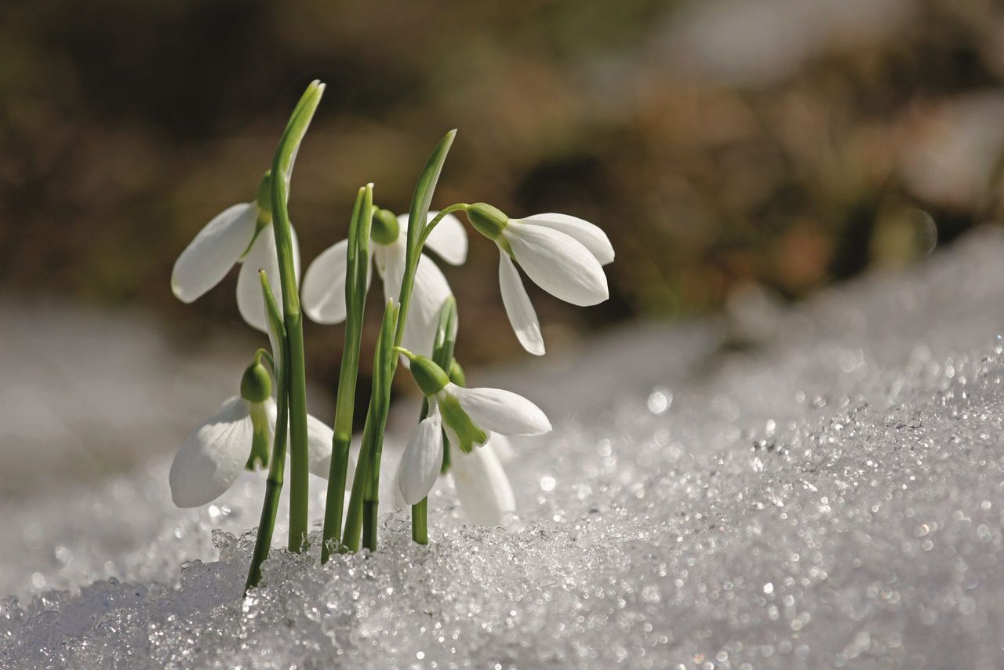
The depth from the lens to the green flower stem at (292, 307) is 26 cm.
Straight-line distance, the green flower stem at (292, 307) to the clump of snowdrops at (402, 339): 3 cm.
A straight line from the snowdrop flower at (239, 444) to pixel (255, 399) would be 1 cm long.
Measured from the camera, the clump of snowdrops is 28 cm away.
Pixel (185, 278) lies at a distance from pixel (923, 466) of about 14 cm.
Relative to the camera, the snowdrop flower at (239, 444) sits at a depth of 26 cm.
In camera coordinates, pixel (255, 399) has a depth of 27 cm.
